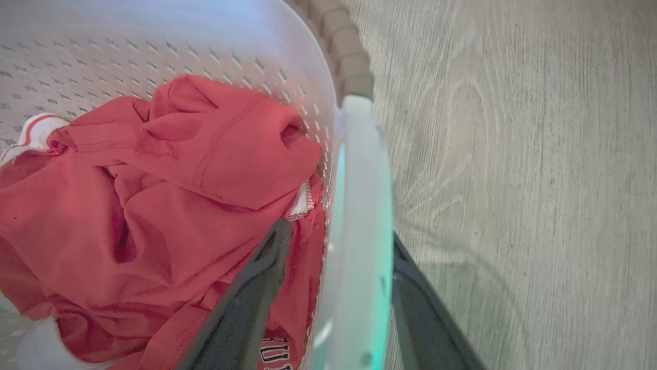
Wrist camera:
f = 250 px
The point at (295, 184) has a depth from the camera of 161 mm.
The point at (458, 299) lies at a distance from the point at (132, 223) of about 247 mm.
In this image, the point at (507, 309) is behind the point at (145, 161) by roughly 41 mm.
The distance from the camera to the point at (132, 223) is 158 mm.
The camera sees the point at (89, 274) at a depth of 158 mm.
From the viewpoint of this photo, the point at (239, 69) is 145 mm away.
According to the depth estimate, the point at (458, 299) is 207 mm from the camera.
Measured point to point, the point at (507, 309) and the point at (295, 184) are 202 mm apart.
